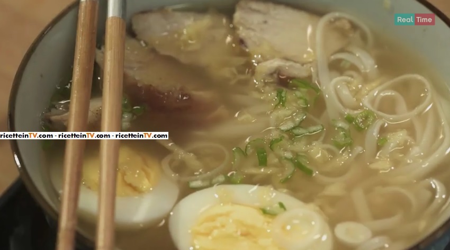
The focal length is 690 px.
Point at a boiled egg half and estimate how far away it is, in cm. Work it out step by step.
Location: (131, 188)
Edge pixels: (50, 173), (177, 198)
Size in pixels = sqrt((177 - 50)**2 + (198 - 173)**2) = 129 px
Real size ~ 5.2 cm
Depth = focal length * real size / size in pixels = 690 * 5.2 / 129 = 27.8 cm
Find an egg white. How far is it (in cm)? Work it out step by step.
Location: (128, 205)
Edge pixels: (53, 186), (173, 206)
Size in pixels = sqrt((173 - 53)**2 + (206 - 186)**2) = 122 px
Real size ~ 4.8 cm
Depth = focal length * real size / size in pixels = 690 * 4.8 / 122 = 27.1 cm
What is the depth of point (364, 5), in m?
0.335
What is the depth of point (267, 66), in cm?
31.9
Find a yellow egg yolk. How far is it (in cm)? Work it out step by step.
Location: (127, 172)
Edge pixels: (82, 169), (160, 173)
Size in pixels = sqrt((160 - 82)**2 + (173 - 169)**2) = 78 px
Real size ~ 3.1 cm
Depth = focal length * real size / size in pixels = 690 * 3.1 / 78 = 27.4 cm
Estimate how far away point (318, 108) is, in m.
0.314
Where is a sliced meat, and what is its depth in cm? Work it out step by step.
Location: (162, 80)
Edge pixels: (98, 50), (216, 108)
Size in pixels = sqrt((216 - 98)**2 + (108 - 50)**2) = 131 px
Real size ~ 6.0 cm
Depth = focal length * real size / size in pixels = 690 * 6.0 / 131 = 31.6 cm
